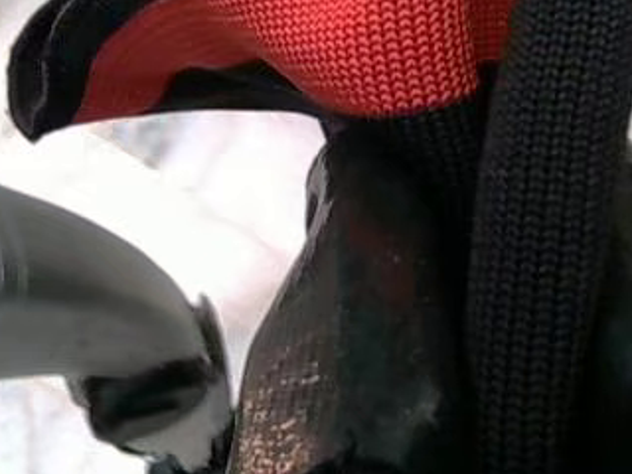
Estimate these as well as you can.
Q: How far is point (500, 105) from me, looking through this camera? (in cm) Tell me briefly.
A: From the lens, point (500, 105) is about 6.0 centimeters away.
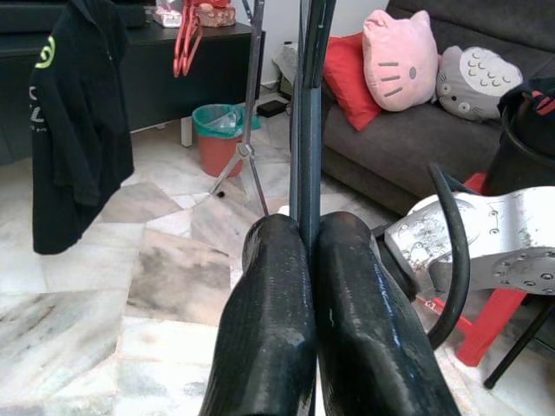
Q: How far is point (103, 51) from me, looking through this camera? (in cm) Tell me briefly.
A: From the lens, point (103, 51) is about 77.9 centimeters away.
